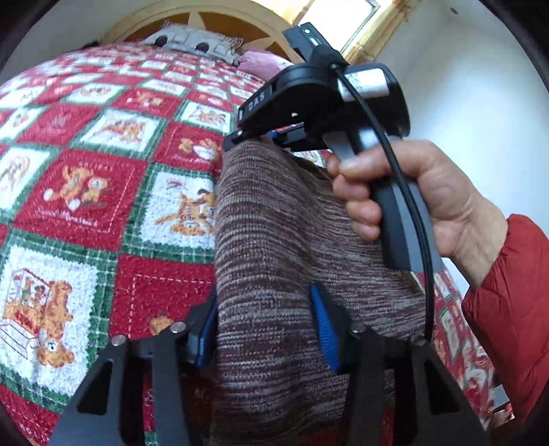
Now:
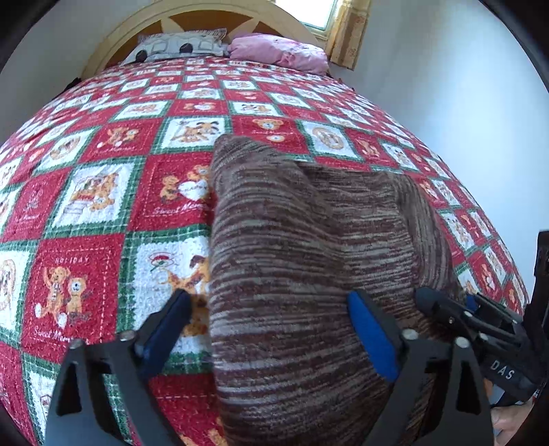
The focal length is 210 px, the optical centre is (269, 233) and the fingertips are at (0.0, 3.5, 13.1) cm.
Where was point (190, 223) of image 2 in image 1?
[201, 170]
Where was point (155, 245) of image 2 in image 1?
[172, 175]
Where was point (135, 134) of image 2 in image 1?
[160, 102]
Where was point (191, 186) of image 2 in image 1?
[203, 150]
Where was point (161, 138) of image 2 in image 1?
[181, 112]
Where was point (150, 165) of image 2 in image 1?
[172, 127]
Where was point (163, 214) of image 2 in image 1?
[180, 159]
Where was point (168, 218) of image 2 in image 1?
[184, 162]
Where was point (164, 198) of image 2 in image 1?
[182, 150]
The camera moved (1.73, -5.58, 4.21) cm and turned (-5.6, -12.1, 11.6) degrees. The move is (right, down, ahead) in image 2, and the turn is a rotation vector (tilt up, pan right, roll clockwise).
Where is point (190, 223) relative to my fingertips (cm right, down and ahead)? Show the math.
In image 1: (201, 170)
Lens distortion: small
Corrected for the turn = (201, 170) rotated by (5.6, 12.1, -11.6) degrees = (233, 161)
Parallax in y = 161 - 223 = -62 px
Pixels from centre = 161 - 233 = -72 px
Depth = (focal length * move down - pixels from centre * move ahead) / parallax = (210 * (-5.58) - (-72) * 4.21) / (-62) = (-1171.8 - (-303.12)) / (-62) = -868.68 / (-62) = 14.0 cm
Right of the camera: about -5.5 cm
Down from the camera: about -0.7 cm
From the fingertips = (right, down, depth) - fingertips = (-5.5, -0.7, 14.0) - (0.0, 3.5, 13.1) = (-5.5, -4.2, 0.9) cm
Between the fingers? no
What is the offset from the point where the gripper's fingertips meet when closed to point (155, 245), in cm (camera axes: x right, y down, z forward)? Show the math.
In image 1: (172, 175)
Lens distortion: too large to triangulate
Depth by eye: about 11.6 cm
Right of the camera: about -7.0 cm
Down from the camera: about 0.7 cm
From the fingertips = (right, down, depth) - fingertips = (-7.0, 0.7, 11.6) - (0.0, 3.5, 13.1) = (-7.0, -2.8, -1.5) cm
Between the fingers? no
